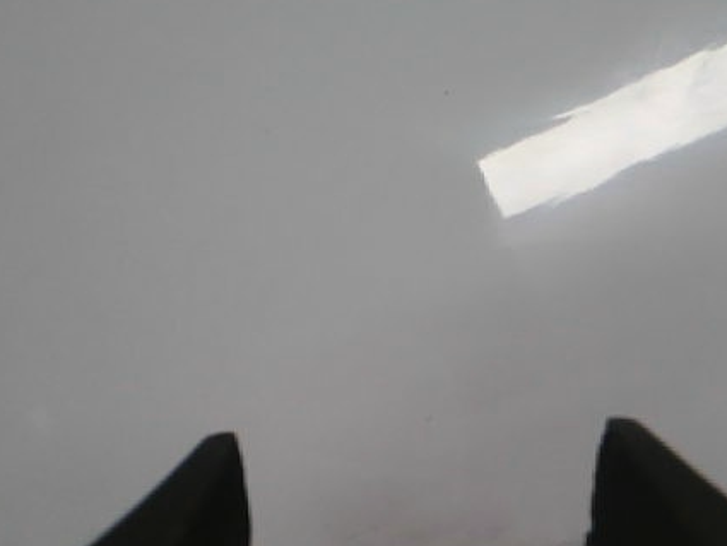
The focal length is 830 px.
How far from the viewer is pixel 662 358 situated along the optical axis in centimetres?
23.6

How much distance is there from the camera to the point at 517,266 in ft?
0.853

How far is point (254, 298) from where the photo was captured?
302 mm

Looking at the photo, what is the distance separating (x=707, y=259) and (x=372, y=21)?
0.477 feet

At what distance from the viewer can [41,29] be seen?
0.378 meters

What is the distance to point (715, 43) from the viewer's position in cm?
24.7

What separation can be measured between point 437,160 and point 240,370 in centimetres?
10.1

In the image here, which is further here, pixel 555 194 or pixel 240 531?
pixel 555 194

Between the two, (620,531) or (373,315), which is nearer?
(620,531)

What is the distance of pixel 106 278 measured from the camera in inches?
13.17

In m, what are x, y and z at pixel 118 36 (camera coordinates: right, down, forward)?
(-0.101, -0.098, 0.358)

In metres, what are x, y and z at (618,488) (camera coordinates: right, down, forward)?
(0.031, 0.026, 0.102)

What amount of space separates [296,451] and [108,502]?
7.7 cm

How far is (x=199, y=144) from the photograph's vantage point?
1.075ft

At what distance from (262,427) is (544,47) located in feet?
0.519

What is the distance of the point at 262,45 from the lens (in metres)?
0.323

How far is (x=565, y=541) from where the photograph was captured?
0.239 metres

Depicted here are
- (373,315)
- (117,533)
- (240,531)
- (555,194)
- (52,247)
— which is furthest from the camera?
(52,247)

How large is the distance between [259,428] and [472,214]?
0.337 ft

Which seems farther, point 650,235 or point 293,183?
point 293,183

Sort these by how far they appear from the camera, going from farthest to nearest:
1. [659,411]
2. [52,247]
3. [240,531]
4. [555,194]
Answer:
[52,247] > [555,194] > [659,411] > [240,531]

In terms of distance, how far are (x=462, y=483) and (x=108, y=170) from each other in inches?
7.56

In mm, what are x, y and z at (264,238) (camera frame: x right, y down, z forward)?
(-36, -12, 306)
